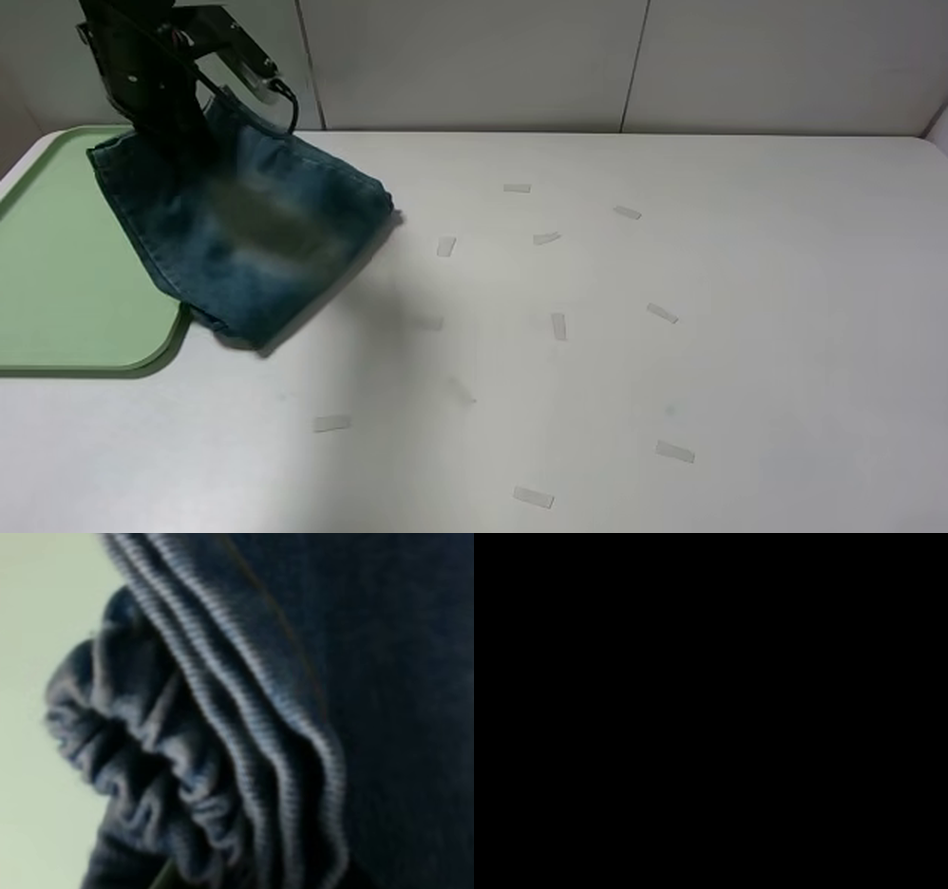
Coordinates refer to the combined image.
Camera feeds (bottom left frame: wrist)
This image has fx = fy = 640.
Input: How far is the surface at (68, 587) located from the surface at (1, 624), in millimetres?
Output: 37 millimetres
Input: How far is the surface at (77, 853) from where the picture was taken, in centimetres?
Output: 26.6 centimetres
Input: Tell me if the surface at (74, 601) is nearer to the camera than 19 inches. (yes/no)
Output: yes
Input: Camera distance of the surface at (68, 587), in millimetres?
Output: 231 millimetres
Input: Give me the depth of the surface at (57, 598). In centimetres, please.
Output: 23.4 centimetres
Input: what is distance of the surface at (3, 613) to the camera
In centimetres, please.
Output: 24.6 centimetres
